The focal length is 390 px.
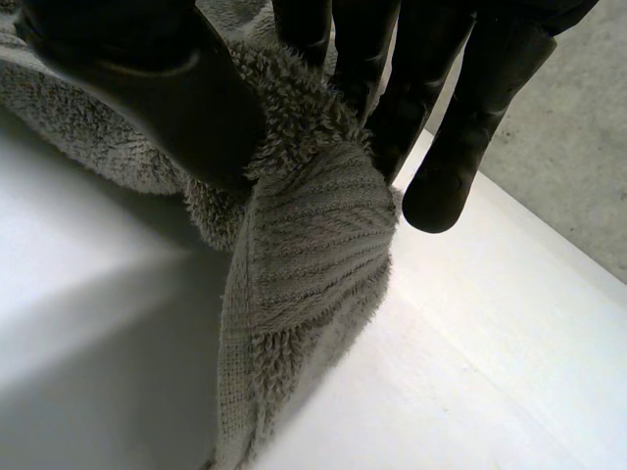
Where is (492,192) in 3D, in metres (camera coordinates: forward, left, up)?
(0.649, -0.307, 0.067)

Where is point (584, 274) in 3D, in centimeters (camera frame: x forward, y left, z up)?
(56.7, -40.7, -6.4)

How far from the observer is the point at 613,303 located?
21.21 inches

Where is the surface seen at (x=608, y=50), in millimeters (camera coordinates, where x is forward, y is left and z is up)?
(575, -449, 273)

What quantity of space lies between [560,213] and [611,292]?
0.15 metres

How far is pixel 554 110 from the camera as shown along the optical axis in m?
0.63

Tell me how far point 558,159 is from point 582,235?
0.14 meters

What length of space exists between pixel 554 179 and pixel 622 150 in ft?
0.32

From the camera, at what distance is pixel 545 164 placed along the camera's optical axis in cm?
65.5

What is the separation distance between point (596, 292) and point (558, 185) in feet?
0.66

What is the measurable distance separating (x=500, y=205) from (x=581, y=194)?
149mm

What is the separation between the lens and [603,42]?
1.888ft

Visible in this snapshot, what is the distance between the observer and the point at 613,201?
620 millimetres

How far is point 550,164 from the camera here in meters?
0.65

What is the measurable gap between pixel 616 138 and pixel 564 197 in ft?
0.37

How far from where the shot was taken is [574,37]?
59.1 cm

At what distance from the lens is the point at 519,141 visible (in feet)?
2.18

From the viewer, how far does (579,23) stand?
1.916 feet
